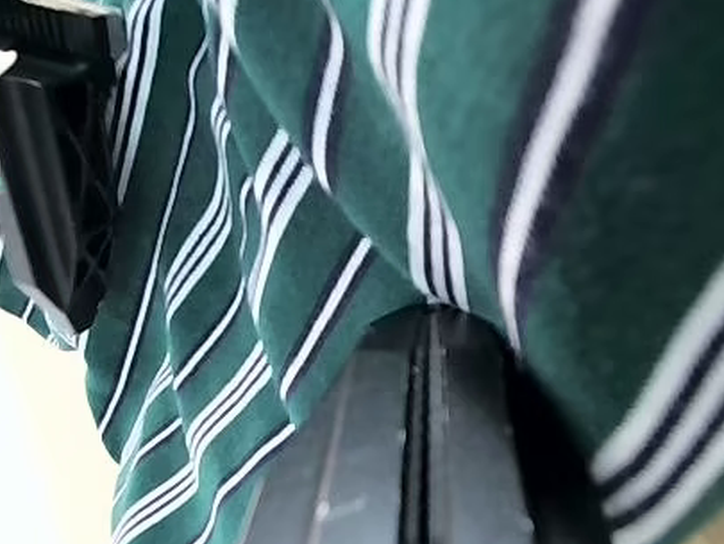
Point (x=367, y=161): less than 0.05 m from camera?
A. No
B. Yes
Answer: A. No
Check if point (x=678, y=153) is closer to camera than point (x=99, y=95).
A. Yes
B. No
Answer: A. Yes
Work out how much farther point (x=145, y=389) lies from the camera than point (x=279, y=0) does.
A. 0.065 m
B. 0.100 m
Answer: B. 0.100 m
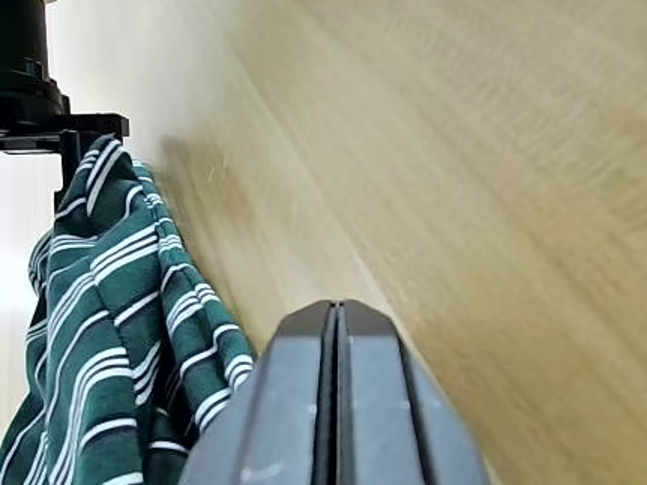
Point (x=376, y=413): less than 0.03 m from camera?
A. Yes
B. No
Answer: B. No
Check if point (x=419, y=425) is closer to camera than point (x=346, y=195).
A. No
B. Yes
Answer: B. Yes
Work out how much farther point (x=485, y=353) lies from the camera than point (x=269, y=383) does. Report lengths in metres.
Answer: 0.025 m
